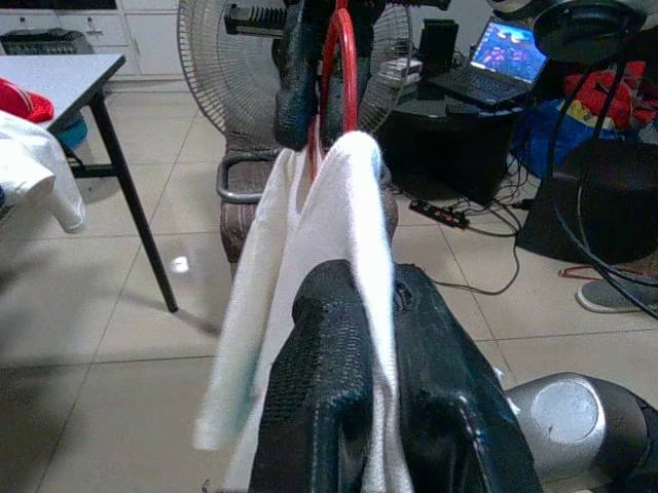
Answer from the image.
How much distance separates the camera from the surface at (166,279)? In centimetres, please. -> 114.6cm.
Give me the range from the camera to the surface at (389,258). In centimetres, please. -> 7.5cm.
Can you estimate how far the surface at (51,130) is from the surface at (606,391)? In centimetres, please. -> 74.5cm.
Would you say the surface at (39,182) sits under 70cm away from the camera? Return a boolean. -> True
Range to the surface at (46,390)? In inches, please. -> 39.6in.
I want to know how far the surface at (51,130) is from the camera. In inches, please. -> 23.7in.
